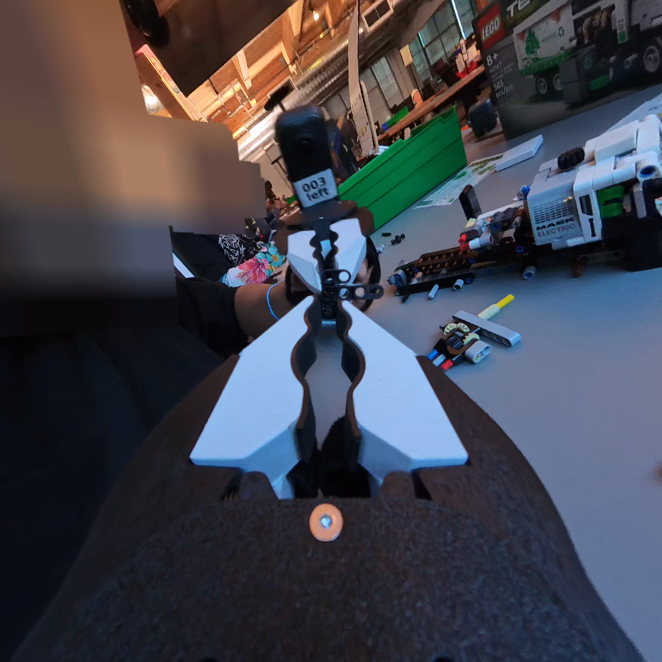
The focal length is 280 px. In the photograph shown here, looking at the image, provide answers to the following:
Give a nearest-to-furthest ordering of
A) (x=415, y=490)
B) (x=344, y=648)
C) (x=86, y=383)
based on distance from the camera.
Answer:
(x=344, y=648), (x=415, y=490), (x=86, y=383)

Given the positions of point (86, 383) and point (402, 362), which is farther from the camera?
point (86, 383)

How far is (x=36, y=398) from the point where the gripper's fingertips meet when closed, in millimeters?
225

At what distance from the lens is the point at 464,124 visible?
1384mm

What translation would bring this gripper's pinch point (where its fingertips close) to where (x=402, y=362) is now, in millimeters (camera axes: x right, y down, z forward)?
(24, 25, -60)

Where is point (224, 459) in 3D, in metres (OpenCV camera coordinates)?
(-0.025, 0.030, 0.064)

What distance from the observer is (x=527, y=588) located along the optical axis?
0.042m

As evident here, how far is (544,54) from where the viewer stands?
39.3 cm

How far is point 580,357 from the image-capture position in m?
0.151

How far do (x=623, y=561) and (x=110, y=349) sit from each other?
360 mm

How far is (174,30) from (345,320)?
453.4 centimetres

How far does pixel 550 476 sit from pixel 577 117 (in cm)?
52.9

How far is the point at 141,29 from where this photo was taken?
268.6 centimetres

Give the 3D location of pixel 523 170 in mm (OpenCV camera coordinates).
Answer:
(259, -216, 374)

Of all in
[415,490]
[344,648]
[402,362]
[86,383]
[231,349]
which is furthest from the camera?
[231,349]

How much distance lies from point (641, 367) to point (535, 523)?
13.5cm

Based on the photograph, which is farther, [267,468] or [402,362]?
[402,362]

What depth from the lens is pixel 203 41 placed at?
3.001 meters

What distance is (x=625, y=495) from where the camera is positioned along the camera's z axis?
10.4 centimetres

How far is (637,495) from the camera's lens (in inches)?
4.04

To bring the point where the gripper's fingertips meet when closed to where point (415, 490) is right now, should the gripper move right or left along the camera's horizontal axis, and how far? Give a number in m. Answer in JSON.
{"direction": "right", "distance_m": 0.019}

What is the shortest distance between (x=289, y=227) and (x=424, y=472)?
249 millimetres

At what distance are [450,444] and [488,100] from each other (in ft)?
2.719

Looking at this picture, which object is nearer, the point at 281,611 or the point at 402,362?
the point at 281,611

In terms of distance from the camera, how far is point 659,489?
0.330 feet

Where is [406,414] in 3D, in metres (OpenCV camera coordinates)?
(0.020, 0.022, 0.074)

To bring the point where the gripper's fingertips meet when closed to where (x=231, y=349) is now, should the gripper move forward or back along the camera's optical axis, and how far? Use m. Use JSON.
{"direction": "forward", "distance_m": 0.341}
